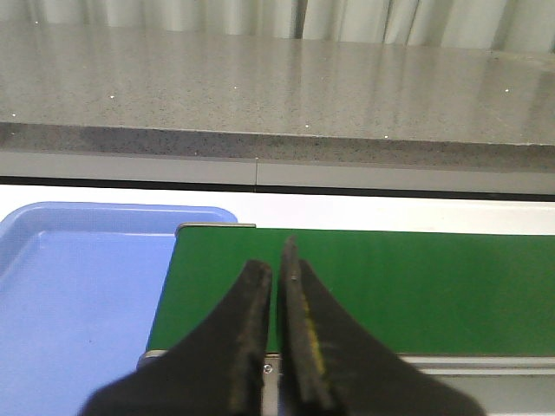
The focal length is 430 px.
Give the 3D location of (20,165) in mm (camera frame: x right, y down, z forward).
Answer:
(-354, -35, 593)

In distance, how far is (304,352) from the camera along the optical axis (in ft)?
0.23

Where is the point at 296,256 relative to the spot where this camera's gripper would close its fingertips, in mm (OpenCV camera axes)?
(17, 29, 281)

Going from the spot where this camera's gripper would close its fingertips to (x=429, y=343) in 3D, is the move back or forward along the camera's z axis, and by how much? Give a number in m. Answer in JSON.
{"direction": "forward", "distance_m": 0.205}

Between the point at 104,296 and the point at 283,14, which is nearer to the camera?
the point at 104,296

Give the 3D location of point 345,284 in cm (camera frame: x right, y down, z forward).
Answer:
(5.8, 8.1, 36.9)

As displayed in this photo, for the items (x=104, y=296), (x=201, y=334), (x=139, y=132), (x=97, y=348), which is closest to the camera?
(x=201, y=334)

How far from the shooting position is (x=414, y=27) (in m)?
1.04

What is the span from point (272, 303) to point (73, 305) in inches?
8.19

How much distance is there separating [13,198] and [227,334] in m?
0.60

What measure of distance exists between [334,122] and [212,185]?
199 millimetres

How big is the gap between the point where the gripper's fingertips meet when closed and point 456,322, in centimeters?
27.4

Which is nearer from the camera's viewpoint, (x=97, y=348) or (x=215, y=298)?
(x=215, y=298)

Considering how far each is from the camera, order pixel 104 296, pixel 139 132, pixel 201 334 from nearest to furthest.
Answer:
1. pixel 201 334
2. pixel 104 296
3. pixel 139 132

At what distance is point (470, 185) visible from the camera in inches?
24.80

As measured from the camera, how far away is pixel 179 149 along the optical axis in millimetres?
582

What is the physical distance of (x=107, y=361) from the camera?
369 millimetres

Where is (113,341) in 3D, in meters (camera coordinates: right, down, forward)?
(-0.148, 0.135, 0.387)

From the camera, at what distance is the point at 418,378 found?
60 millimetres

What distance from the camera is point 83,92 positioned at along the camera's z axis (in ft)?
2.16

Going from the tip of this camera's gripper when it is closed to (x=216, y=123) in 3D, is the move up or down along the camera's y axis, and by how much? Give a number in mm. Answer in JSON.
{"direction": "up", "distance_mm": 126}

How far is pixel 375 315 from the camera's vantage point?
341 millimetres

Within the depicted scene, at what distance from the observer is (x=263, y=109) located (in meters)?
0.65

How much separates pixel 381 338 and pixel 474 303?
0.09 m

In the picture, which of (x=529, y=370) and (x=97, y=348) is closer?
(x=529, y=370)

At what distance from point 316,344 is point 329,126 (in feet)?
1.81

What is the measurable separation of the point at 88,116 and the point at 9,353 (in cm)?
31.9
